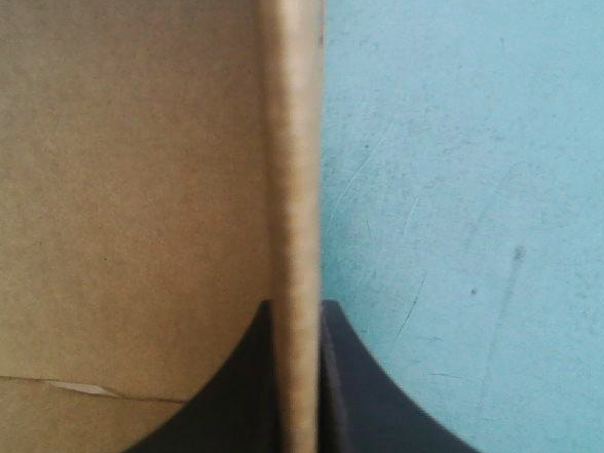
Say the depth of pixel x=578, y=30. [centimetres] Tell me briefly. Pixel x=578, y=30 sits 34.3 cm from the camera.
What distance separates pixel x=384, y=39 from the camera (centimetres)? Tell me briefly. Along the camera's viewing axis, pixel x=384, y=39 is 34.9 cm out.
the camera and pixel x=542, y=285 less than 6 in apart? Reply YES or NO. NO.
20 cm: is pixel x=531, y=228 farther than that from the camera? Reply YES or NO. YES.
